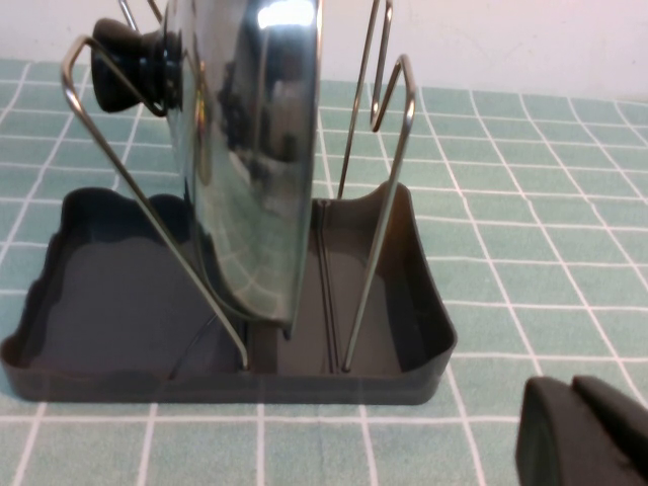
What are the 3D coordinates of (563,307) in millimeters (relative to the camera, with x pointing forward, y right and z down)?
(392, 153, 32)

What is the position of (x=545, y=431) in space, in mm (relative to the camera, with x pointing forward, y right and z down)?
(102, 37, 29)

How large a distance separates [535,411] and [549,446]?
11 mm

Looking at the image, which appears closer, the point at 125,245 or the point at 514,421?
the point at 514,421

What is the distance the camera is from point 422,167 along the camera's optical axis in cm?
50.2

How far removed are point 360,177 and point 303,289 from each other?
0.448 ft

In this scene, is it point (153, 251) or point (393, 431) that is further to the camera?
point (153, 251)

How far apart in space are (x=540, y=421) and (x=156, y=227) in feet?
0.53

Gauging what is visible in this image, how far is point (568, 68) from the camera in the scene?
2.066ft

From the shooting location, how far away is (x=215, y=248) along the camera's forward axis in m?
0.21

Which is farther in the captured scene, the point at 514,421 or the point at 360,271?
the point at 360,271

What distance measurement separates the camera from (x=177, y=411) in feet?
0.96

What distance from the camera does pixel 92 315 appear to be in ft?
1.10

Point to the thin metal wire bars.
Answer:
(377,234)

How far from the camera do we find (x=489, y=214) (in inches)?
18.16

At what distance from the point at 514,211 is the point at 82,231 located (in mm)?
308

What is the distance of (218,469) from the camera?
275mm

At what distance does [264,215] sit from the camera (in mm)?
195

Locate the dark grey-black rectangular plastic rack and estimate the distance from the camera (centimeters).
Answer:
(406, 294), 37.5 centimeters
